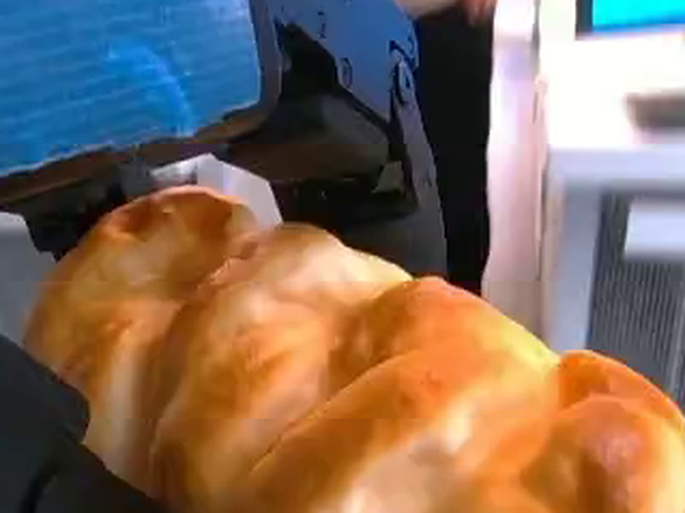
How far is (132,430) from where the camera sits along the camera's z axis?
0.110 m

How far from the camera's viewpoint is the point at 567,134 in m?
1.022

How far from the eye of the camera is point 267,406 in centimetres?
10.6

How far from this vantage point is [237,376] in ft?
0.352

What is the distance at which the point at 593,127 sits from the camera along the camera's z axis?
103.5cm

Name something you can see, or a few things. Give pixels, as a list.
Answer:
- bread (389, 501)
